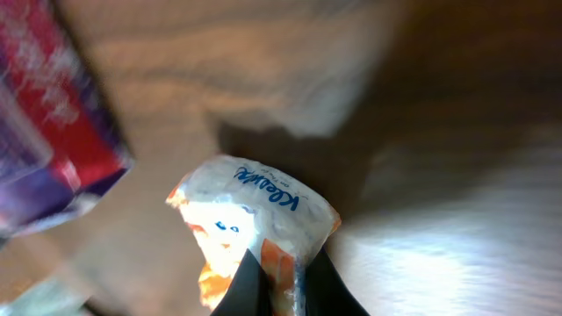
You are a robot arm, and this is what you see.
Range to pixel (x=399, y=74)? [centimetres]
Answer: approx. 6.2 centimetres
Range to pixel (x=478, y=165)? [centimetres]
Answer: approx. 6.3 centimetres
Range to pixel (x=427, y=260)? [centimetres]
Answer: approx. 8.4 centimetres
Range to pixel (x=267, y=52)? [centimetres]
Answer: approx. 7.5 centimetres
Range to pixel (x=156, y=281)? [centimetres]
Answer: approx. 24.7 centimetres
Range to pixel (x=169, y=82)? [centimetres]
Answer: approx. 10.1 centimetres
